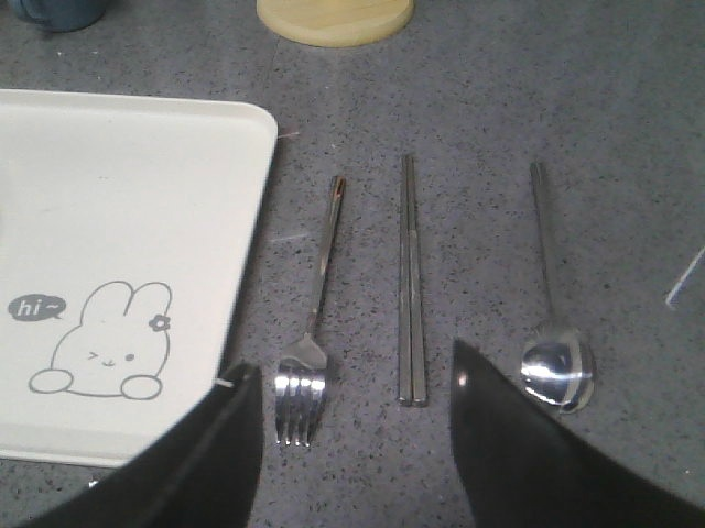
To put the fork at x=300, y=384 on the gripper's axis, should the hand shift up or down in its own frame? down
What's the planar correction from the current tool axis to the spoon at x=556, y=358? right 10.4 centimetres, then down 8.2 centimetres
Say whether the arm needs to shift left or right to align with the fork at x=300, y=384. left
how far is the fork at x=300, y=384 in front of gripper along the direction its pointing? 13.0 centimetres
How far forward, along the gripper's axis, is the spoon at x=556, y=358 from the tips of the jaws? 15.1 centimetres
